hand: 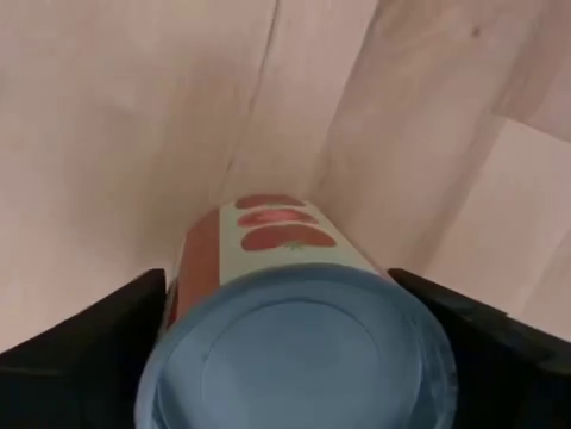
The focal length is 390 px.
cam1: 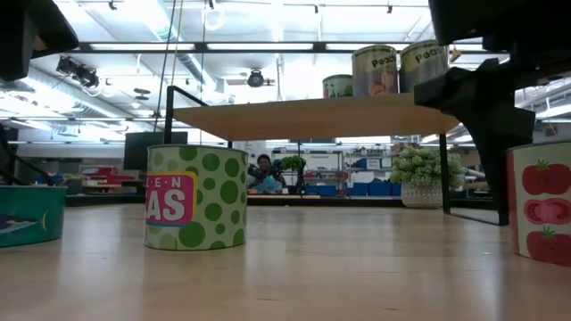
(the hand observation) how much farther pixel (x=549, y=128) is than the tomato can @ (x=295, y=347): 2.0 inches.
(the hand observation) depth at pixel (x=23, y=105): 3.8 inches.
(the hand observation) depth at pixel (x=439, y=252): 5.2 inches.
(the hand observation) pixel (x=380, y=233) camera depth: 5.0 inches.
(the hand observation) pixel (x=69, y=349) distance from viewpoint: 2.3 inches.
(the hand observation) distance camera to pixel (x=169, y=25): 3.9 inches.
